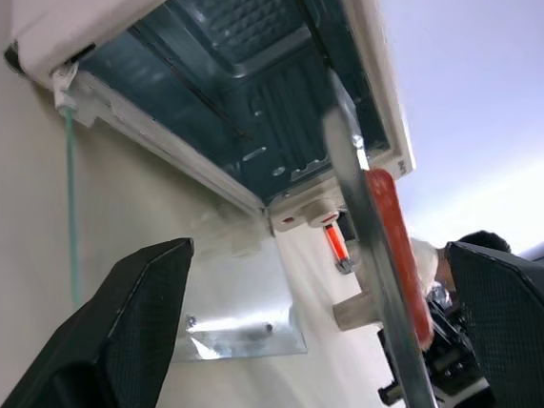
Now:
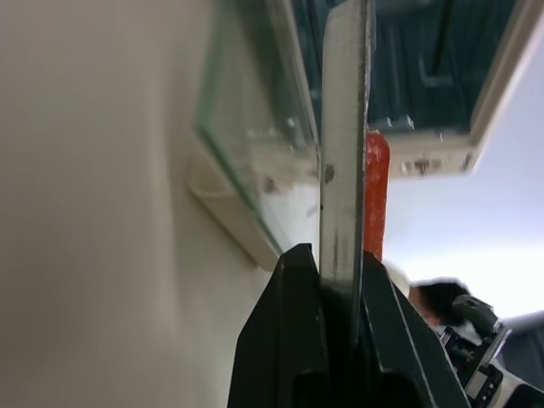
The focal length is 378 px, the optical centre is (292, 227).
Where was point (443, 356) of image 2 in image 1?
on the gripper
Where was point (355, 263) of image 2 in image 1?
on the gripper
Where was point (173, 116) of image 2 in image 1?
hidden
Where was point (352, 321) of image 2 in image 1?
on the gripper
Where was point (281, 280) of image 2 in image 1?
on the gripper
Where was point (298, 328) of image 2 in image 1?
on the gripper
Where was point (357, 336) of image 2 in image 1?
on the gripper
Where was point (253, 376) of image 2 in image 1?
on the gripper
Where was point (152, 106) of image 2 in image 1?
hidden
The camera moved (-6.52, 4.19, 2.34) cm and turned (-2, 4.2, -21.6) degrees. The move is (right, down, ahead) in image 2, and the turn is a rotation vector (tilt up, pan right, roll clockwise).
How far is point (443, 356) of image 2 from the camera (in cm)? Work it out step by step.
Same point in image 1: it moves with the camera, so can't triangulate
Depth ≈ 6.2 cm
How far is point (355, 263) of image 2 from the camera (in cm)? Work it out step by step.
Same point in image 1: it moves with the camera, so can't triangulate
Depth ≈ 6.2 cm
